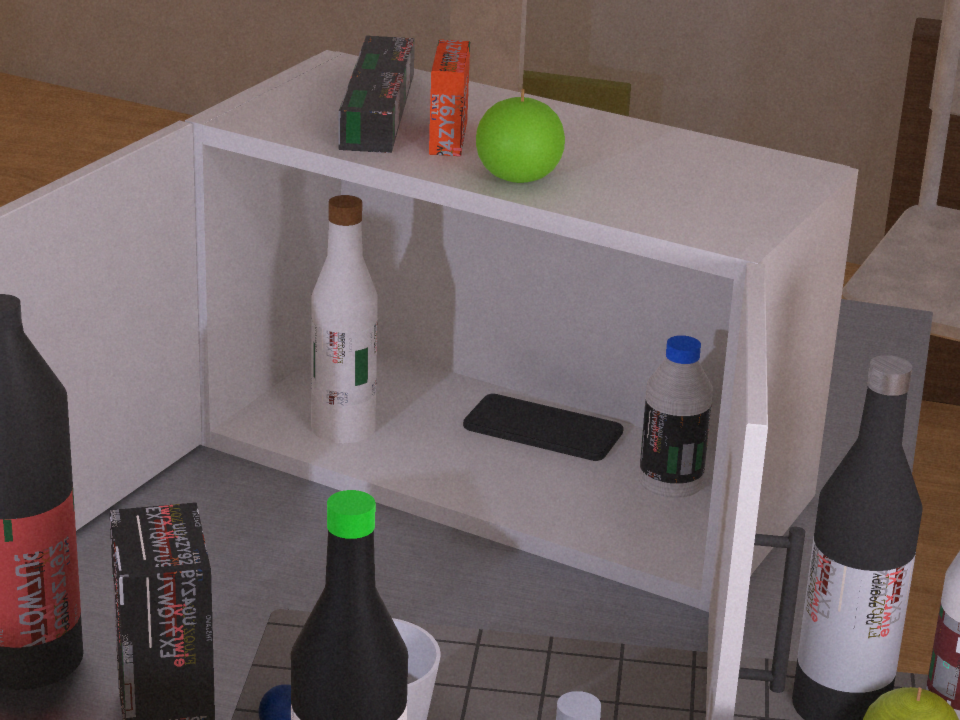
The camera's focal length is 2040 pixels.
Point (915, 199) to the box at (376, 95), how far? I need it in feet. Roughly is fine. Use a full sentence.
Point (915, 199) and the box at (376, 95) sit about 6 ft from each other.

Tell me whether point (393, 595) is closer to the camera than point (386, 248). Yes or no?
yes

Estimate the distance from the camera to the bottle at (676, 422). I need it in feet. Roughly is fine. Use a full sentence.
The estimated depth of the bottle at (676, 422) from the camera is 6 ft.

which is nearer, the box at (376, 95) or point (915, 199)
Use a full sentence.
Of the box at (376, 95) and point (915, 199), nearest the camera position is the box at (376, 95).

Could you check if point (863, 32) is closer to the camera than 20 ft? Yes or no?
yes

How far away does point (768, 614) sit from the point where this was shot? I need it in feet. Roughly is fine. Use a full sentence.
The camera is separated from point (768, 614) by 6 ft.

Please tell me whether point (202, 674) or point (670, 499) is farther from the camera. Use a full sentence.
Given point (202, 674) and point (670, 499), the farther one from the lens is point (670, 499).

